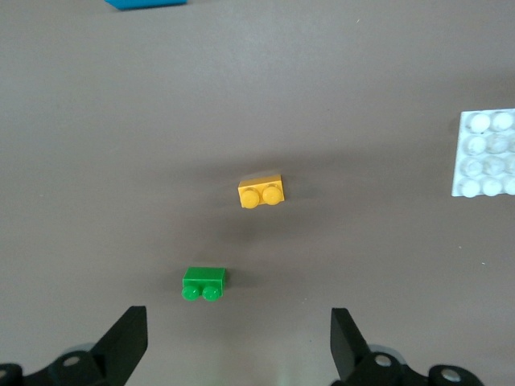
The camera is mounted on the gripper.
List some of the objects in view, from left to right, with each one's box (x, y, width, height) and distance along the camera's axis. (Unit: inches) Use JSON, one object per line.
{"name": "green toy brick", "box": [182, 267, 44, 35], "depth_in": 19.2}
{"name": "yellow toy brick", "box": [238, 175, 47, 34], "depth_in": 17.0}
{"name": "white studded baseplate", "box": [452, 109, 63, 89], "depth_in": 17.7}

